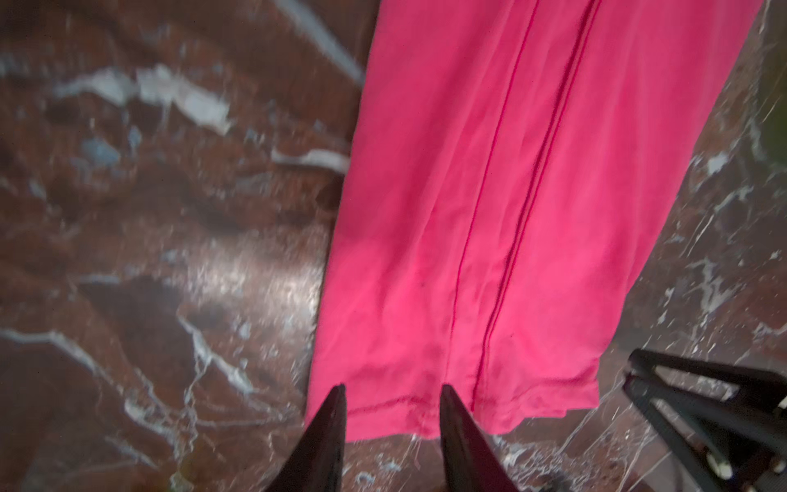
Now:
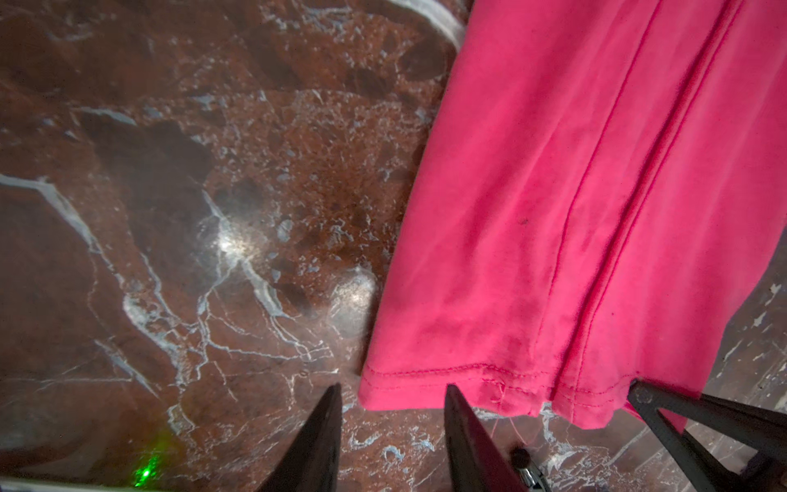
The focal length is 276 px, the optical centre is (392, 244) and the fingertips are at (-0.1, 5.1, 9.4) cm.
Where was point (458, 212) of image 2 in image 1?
[366, 284]
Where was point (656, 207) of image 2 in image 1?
[529, 255]
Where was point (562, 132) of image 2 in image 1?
[440, 216]
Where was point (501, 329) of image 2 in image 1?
[419, 366]
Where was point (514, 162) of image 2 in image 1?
[405, 242]
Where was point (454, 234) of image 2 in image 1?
[366, 301]
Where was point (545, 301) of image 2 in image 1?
[448, 343]
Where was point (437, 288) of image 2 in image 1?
[359, 343]
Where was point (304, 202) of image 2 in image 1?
[258, 308]
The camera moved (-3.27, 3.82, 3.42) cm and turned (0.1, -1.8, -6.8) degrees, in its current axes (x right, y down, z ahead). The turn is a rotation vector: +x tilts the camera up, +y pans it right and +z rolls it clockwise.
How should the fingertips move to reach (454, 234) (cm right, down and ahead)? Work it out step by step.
Same point in image 1: (366, 301)
Lens distortion: small, but non-square pixels can throw off triangulation
Depth by eye ~ 12.0 cm
Right of the camera = (x - centre x) * depth / focal length = (454 - 392) * 12.0 / 276 = 2.7 cm
Down from the camera = (y - centre y) * depth / focal length = (234 - 244) * 12.0 / 276 = -0.4 cm
From the fingertips = (right, down, depth) - fingertips = (2.7, -0.4, 12.0) - (-0.1, 5.1, 9.4) = (2.8, -5.5, 2.6) cm
Between the fingers? no
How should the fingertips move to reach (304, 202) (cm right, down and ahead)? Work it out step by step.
Same point in image 1: (258, 308)
Lens distortion: small, but non-square pixels can throw off triangulation
Depth by eye ~ 10.9 cm
Right of the camera = (x - centre x) * depth / focal length = (304 - 392) * 10.9 / 276 = -3.5 cm
Down from the camera = (y - centre y) * depth / focal length = (202 - 244) * 10.9 / 276 = -1.7 cm
From the fingertips = (right, down, depth) - fingertips = (-3.5, -1.7, 10.9) - (-0.1, 5.1, 9.4) = (-3.4, -6.8, 1.5) cm
Between the fingers? no
